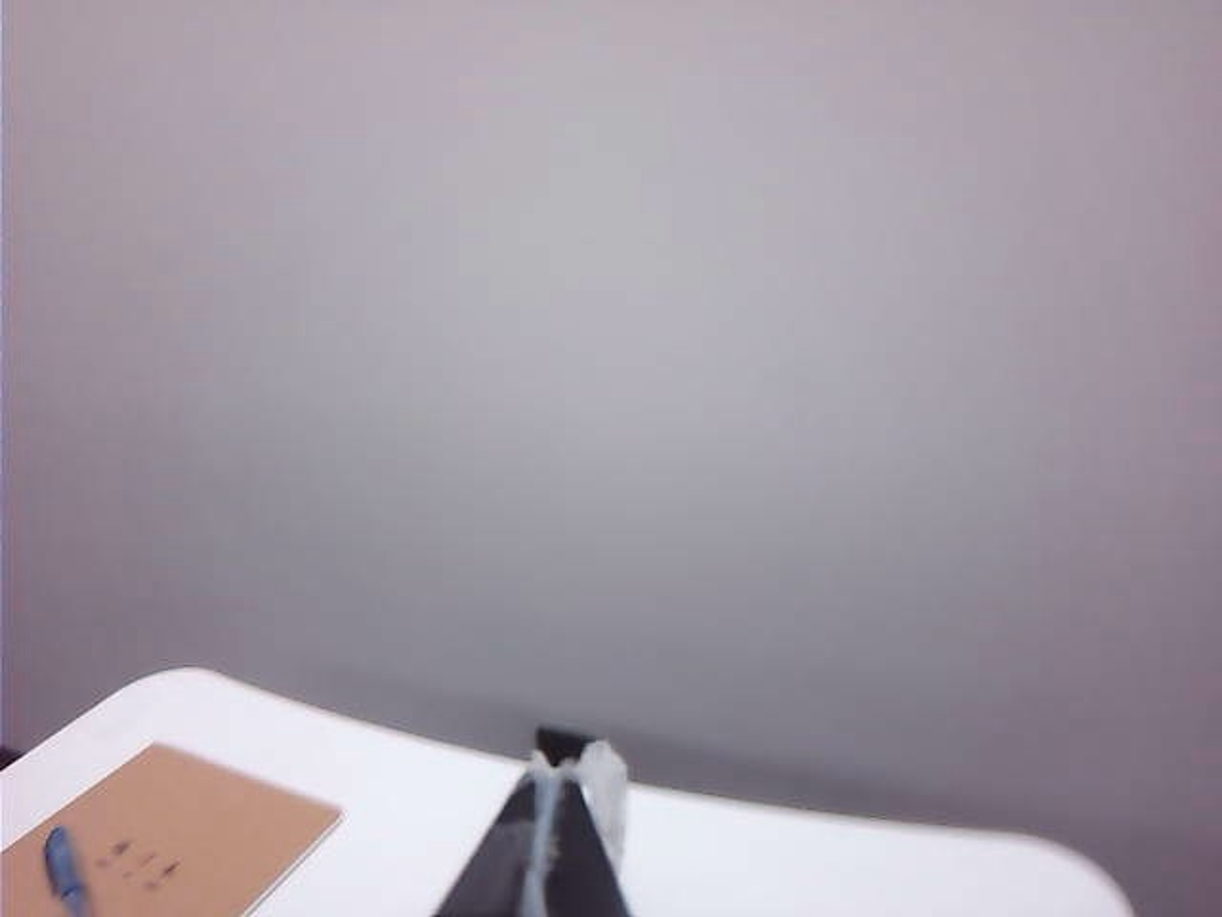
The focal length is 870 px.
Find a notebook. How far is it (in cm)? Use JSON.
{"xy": [174, 841], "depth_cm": 54.9}
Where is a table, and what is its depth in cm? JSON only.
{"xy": [802, 862], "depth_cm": 50.8}
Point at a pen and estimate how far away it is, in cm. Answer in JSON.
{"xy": [62, 870], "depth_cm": 51.6}
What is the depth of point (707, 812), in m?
0.549
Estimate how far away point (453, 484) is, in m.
0.962
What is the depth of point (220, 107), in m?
0.883
